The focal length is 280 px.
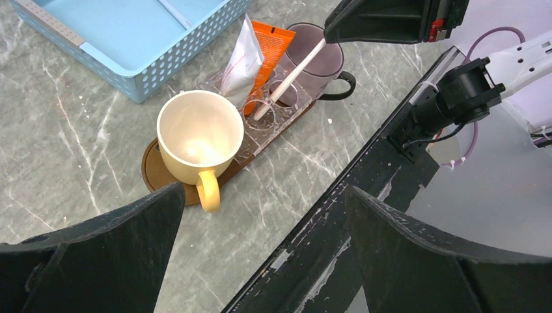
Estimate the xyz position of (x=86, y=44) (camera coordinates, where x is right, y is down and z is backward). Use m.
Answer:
(-0.208, -0.125, -0.305)

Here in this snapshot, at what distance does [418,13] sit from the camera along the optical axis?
21.8cm

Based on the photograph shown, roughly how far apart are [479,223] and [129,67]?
2.120 ft

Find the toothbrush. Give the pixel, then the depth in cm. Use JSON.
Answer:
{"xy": [289, 78], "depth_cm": 31.1}

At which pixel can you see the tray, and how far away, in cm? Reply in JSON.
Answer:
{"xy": [156, 173], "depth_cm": 33.6}

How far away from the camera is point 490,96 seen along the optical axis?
0.406m

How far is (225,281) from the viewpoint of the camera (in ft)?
1.134

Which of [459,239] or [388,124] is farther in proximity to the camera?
[388,124]

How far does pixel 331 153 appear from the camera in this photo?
462 millimetres

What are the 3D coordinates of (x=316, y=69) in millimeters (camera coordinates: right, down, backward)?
(60, -131, -415)

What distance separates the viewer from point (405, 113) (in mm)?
546

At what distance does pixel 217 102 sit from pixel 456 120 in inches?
15.61

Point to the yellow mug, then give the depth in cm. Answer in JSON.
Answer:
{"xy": [195, 130], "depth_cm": 33.4}

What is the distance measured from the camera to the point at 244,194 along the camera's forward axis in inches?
15.39

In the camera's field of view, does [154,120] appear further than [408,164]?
No

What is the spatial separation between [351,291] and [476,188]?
1.149 ft

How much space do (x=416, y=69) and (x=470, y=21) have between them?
19.2 cm

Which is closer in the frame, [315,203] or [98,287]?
[98,287]

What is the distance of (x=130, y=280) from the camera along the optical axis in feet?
0.315

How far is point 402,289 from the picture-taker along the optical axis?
84mm
